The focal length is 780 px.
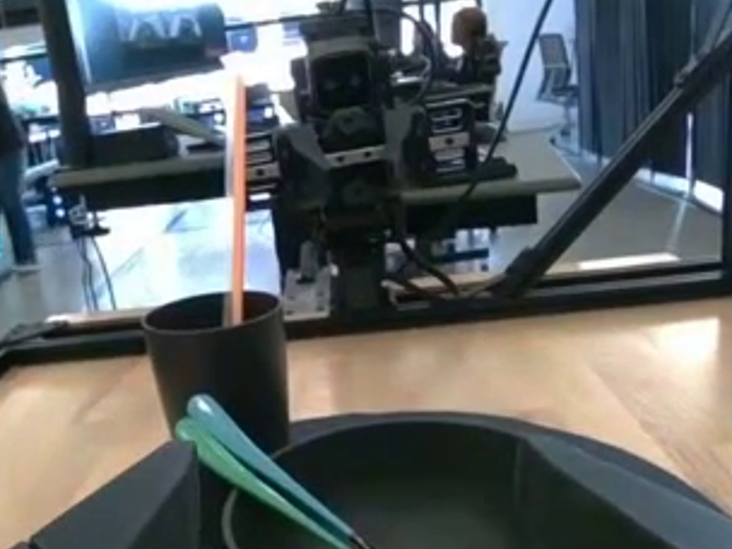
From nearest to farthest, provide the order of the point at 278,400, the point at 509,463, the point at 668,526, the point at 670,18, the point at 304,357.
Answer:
1. the point at 668,526
2. the point at 509,463
3. the point at 278,400
4. the point at 304,357
5. the point at 670,18

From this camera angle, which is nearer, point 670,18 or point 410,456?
point 410,456

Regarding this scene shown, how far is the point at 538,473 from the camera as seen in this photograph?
0.10 m

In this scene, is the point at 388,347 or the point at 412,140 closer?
the point at 412,140

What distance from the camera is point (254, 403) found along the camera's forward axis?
0.44 meters

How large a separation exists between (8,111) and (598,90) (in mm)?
3905

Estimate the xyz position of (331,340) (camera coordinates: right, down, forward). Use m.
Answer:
(-0.035, 0.064, 0.746)

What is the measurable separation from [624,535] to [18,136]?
5257 millimetres

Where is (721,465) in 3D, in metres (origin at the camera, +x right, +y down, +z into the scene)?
(0.205, 0.112, 0.471)

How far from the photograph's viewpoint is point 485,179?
1106 millimetres

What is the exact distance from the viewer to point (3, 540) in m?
0.44

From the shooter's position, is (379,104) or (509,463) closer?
(509,463)

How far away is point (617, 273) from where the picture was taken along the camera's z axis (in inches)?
32.13

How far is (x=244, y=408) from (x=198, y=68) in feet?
3.80

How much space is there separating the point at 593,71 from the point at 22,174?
152.37 inches

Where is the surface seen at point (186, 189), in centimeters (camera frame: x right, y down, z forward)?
(-27.3, -12.8, 116.7)

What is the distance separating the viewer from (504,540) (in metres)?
0.35

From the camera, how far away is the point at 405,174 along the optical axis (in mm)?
600

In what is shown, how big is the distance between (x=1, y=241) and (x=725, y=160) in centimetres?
492.5

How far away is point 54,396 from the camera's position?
666 mm

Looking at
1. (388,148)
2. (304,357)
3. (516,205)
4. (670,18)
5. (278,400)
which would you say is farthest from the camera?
(670,18)

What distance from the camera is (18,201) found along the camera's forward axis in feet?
15.66

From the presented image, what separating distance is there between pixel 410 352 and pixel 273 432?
26.0 centimetres
